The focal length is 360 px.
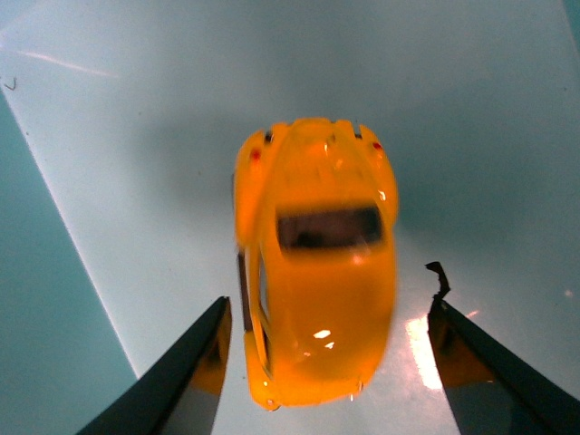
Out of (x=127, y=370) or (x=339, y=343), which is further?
(x=127, y=370)

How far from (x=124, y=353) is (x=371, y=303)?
13.7cm

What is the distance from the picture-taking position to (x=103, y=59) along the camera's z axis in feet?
0.494

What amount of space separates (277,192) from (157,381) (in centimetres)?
4.6

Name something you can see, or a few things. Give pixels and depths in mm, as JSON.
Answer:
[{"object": "yellow beetle toy", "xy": [317, 263], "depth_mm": 82}]

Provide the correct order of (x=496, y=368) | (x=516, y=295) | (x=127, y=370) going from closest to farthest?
1. (x=496, y=368)
2. (x=516, y=295)
3. (x=127, y=370)

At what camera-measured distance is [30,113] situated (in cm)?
16.2

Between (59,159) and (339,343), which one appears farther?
(59,159)

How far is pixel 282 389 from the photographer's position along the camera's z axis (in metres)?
0.089

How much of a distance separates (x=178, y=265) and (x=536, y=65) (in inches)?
6.14

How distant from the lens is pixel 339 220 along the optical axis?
8.2cm

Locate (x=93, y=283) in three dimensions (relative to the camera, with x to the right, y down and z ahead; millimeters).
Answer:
(-91, 28, 168)

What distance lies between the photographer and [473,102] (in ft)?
0.423

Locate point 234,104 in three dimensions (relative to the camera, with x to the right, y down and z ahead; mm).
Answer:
(-22, -47, 143)

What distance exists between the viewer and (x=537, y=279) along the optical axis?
135 millimetres

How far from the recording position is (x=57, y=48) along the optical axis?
0.505 feet

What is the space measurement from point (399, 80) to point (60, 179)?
0.152 meters

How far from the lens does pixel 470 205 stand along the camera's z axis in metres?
0.134
